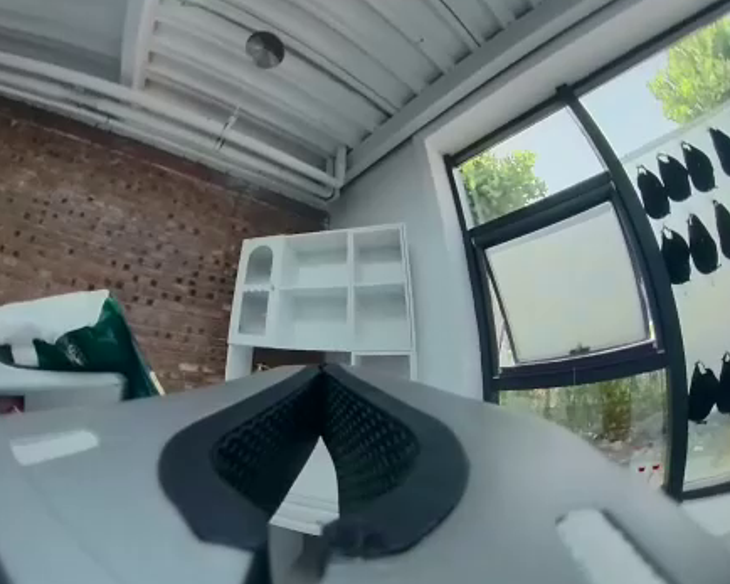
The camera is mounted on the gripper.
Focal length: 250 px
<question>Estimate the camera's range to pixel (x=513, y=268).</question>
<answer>147.5 cm</answer>
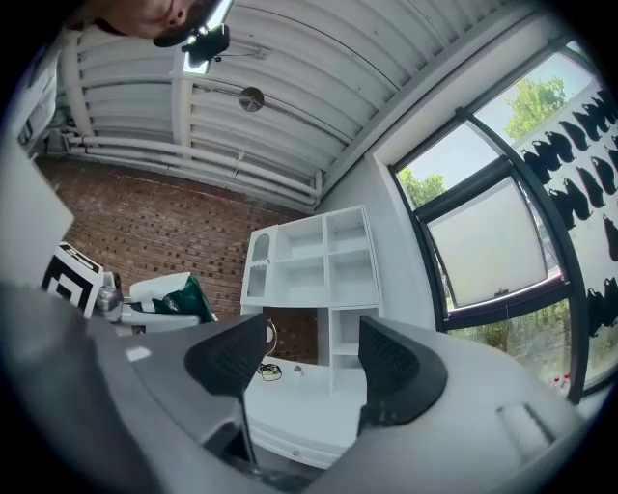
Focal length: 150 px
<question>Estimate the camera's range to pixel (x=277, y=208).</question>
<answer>185.4 cm</answer>
